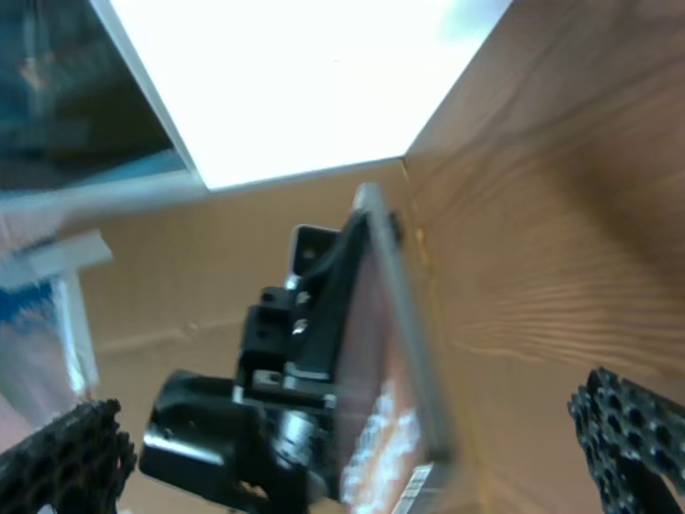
Query: Farther one, the spot at pixel (62, 314) or the spot at pixel (565, 117)?
Options: the spot at pixel (565, 117) | the spot at pixel (62, 314)
Result: the spot at pixel (62, 314)
Query: How long would a straight line from the spot at pixel (183, 32) to the spot at pixel (327, 102) be?
Options: 97 millimetres | 209 millimetres
Result: 209 millimetres
Query: The spot at pixel (350, 414): less than 87 millimetres from camera?
Options: No | Yes
Result: No
